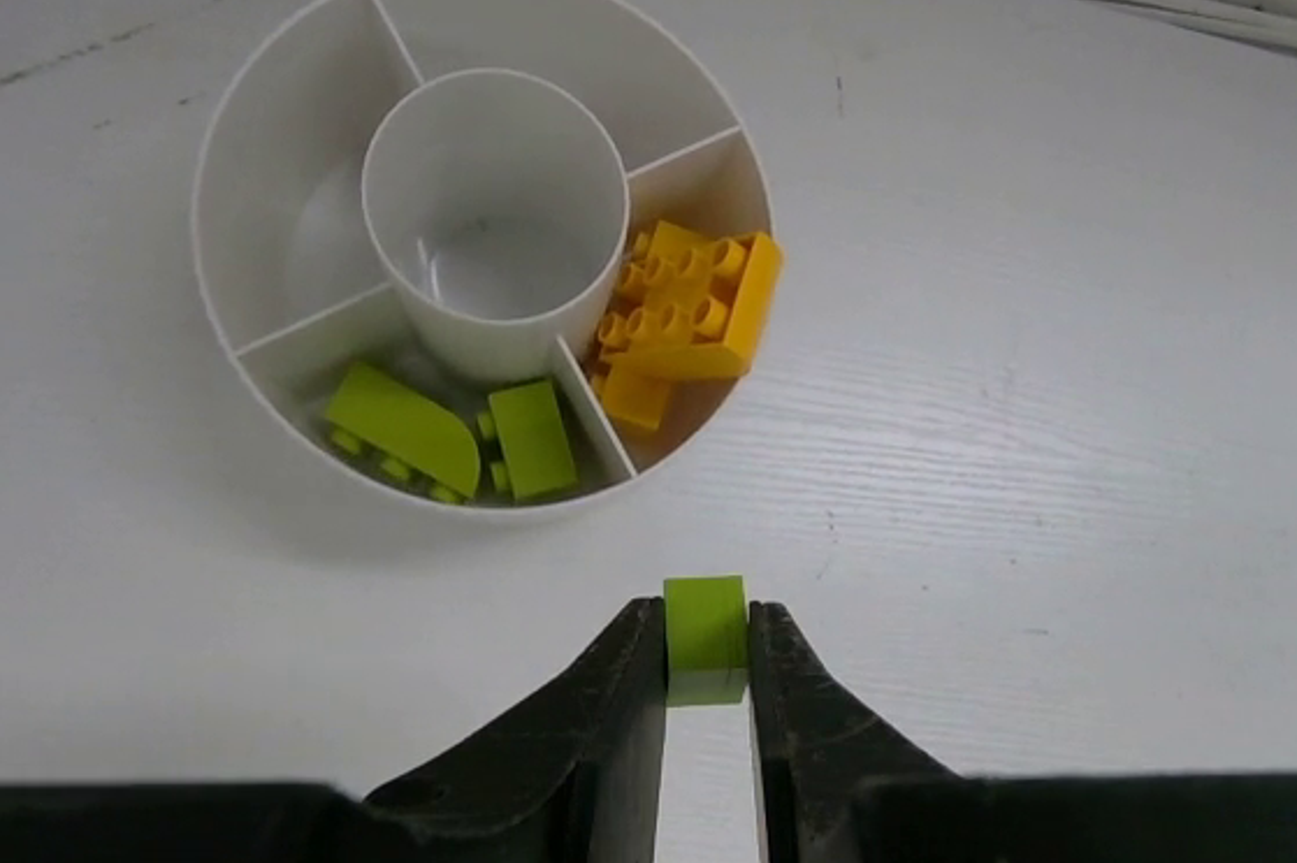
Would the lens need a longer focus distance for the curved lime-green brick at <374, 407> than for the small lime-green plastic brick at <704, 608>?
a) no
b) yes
b
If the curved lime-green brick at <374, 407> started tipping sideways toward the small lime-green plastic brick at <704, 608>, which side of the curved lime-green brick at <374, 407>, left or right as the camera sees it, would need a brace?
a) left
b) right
b
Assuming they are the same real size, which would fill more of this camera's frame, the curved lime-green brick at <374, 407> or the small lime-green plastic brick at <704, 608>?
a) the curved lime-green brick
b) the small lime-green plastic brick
b
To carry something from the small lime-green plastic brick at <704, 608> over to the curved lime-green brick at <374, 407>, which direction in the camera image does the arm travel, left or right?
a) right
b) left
b
